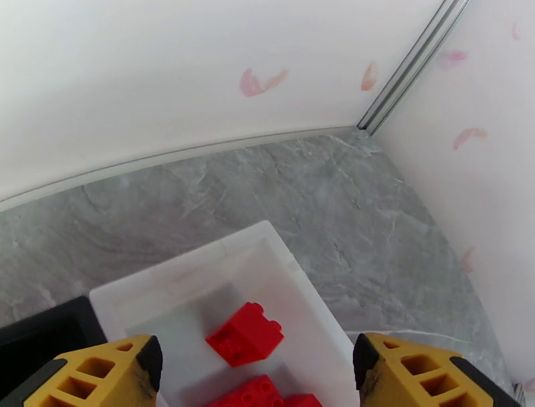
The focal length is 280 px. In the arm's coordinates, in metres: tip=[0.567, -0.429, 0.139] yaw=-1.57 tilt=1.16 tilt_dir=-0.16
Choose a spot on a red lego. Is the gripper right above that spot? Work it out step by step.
Red lego: at (247, 338)
Spot straight below the gripper: (203, 370)
Gap right in the picture ~ 0.013 m
Gap up in the picture ~ 0.016 m
Picture right, in the arm's axes = (cos(yaw), sin(yaw)) = (cos(-1.57), sin(-1.57)) = (0.001, -1.000)
Picture up, in the arm's axes = (-sin(yaw), cos(yaw)) = (1.000, 0.001)
Move = gap right * picture right + gap up * picture up = 0.013 * (0.001, -1.000) + 0.016 * (1.000, 0.001) = (0.016, -0.013) m
Target = tip + move = (0.567, -0.429) + (0.016, -0.013) = (0.583, -0.442) m
Distance to move = sqrt(0.016**2 + (-0.013)**2) = 0.021 m
Lined up (within 0.02 m)? 0.021 >= 0.02, so no
